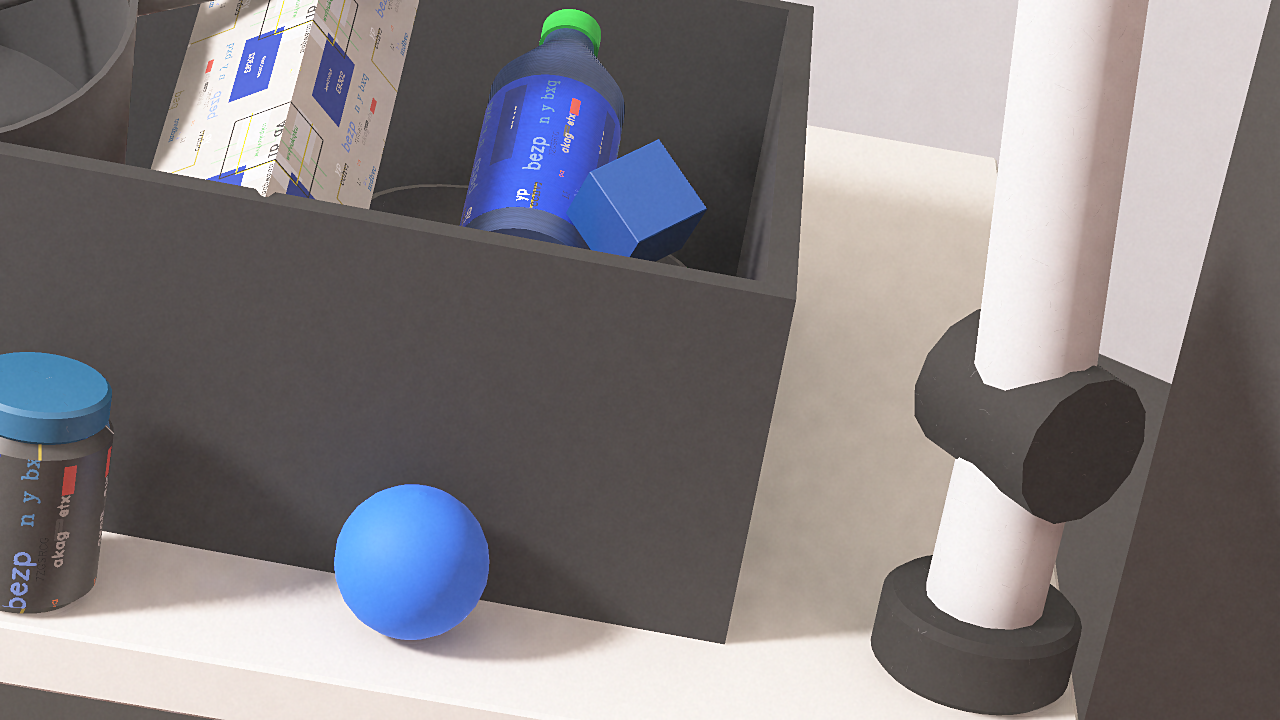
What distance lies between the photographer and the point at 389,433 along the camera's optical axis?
1.50 m

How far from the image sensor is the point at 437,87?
6.046ft

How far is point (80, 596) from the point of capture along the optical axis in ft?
4.78

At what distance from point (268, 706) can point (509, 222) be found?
0.27m

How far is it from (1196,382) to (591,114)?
634mm

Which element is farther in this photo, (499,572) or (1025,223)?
(499,572)

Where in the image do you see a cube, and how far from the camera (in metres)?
(637, 206), 1.561 metres

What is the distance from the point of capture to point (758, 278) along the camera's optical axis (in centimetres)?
156.5

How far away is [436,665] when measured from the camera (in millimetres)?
1470

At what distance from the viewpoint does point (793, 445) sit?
1729mm

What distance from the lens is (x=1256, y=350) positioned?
1986 millimetres

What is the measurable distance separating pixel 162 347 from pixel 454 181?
401mm

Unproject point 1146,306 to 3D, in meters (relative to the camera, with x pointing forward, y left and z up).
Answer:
(4.264, -0.629, 0.066)

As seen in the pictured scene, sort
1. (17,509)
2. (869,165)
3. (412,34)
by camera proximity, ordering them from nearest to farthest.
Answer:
(17,509)
(412,34)
(869,165)

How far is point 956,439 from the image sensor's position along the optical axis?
4.886 feet

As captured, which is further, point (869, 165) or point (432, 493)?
point (869, 165)

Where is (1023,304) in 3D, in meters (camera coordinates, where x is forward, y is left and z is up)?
(1.445, -0.161, 0.023)

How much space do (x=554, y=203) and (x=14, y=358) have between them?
278 millimetres
